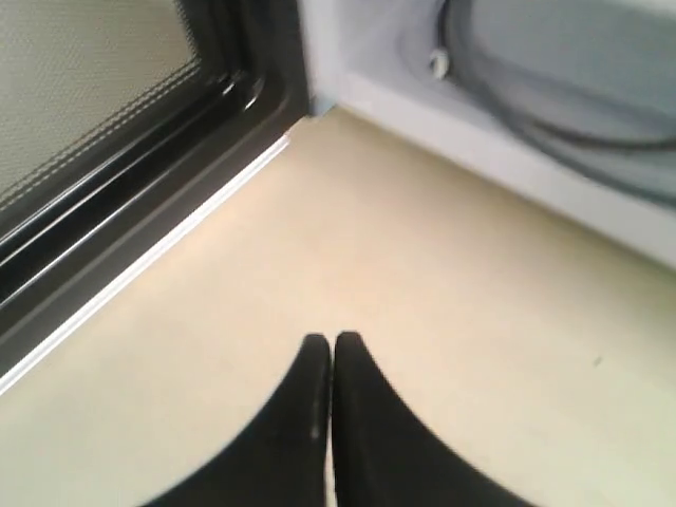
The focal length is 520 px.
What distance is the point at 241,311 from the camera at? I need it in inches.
Roughly 10.9 in.
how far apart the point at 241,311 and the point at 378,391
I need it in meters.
About 0.197 m, straight-line.
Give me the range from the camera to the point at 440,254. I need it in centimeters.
29.3 cm from the camera.
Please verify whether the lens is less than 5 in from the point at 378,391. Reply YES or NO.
YES.
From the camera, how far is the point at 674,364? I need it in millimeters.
Depth: 253 mm.
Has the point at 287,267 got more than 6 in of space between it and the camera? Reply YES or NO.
YES.
